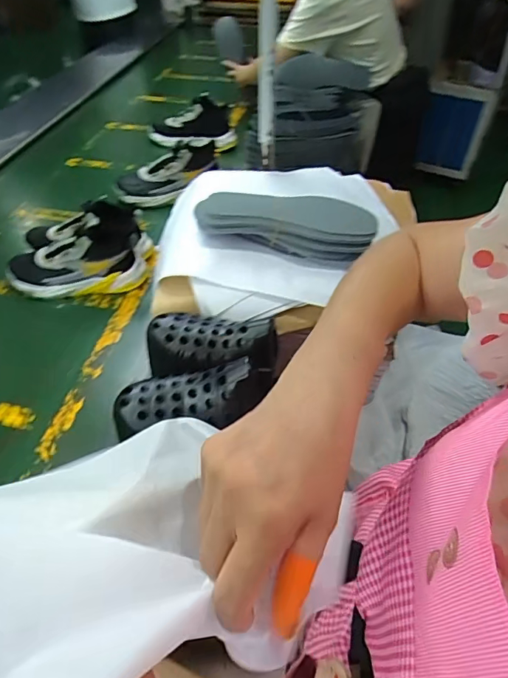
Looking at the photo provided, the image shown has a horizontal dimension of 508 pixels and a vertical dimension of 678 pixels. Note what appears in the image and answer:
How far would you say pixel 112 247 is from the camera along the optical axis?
900 millimetres

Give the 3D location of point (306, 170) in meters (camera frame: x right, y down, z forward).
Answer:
(0.096, -0.310, 0.827)

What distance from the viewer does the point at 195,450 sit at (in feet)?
0.997

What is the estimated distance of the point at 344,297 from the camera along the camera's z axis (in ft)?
1.086

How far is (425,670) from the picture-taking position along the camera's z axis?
0.690ft

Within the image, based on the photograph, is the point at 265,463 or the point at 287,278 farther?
the point at 287,278

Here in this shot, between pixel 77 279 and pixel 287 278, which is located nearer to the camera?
pixel 287 278

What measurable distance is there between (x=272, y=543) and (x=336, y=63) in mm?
1434

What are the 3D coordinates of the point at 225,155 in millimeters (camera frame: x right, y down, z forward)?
(-78, -501, 1225)

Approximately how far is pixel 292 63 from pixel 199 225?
2.818 ft

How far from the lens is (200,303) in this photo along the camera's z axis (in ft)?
1.985

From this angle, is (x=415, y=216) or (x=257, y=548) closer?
(x=257, y=548)

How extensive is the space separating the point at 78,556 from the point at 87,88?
240.5cm

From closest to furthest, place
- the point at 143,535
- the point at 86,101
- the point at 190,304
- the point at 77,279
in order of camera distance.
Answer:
the point at 143,535
the point at 190,304
the point at 77,279
the point at 86,101

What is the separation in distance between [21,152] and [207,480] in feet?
4.585

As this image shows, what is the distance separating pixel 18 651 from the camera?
159mm

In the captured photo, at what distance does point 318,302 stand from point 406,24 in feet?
5.861

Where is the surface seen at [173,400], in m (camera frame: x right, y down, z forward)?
(-0.083, 0.063, 0.459)

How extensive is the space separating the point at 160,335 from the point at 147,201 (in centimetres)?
77.8

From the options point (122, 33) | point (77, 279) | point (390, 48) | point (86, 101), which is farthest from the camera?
point (122, 33)

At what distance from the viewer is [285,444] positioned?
0.775 ft

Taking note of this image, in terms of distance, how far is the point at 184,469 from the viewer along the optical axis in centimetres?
28.9

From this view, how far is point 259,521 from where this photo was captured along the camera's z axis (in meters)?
0.211
